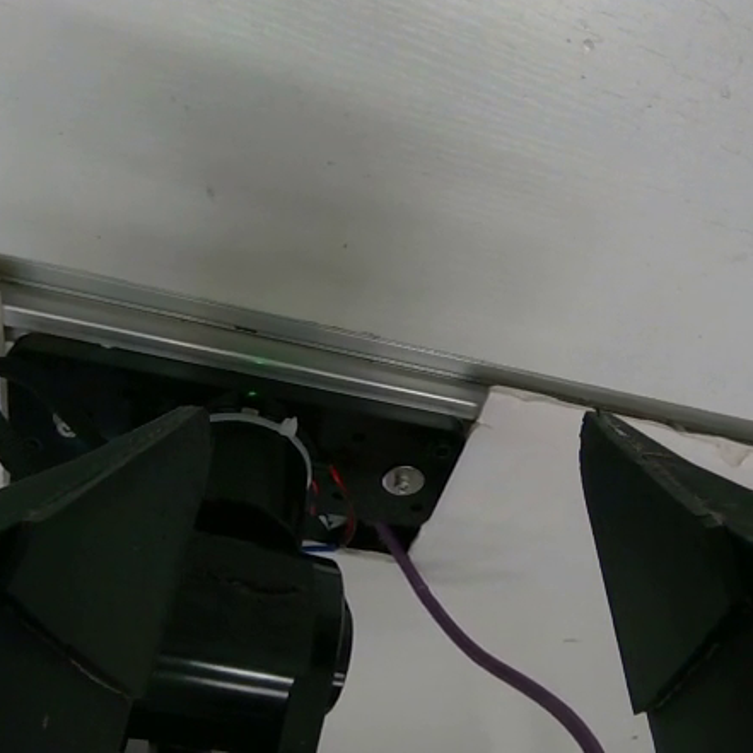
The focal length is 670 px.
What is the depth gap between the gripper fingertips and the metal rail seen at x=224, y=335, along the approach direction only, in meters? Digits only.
0.102
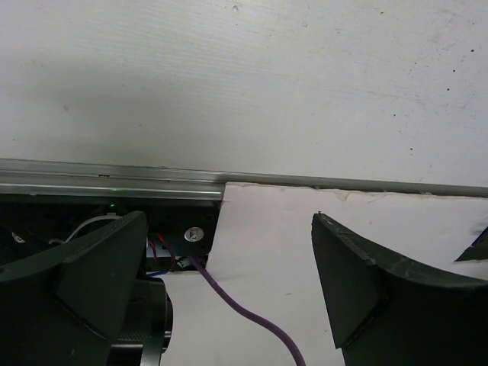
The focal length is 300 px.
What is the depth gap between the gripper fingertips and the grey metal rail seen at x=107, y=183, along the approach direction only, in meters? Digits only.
0.087
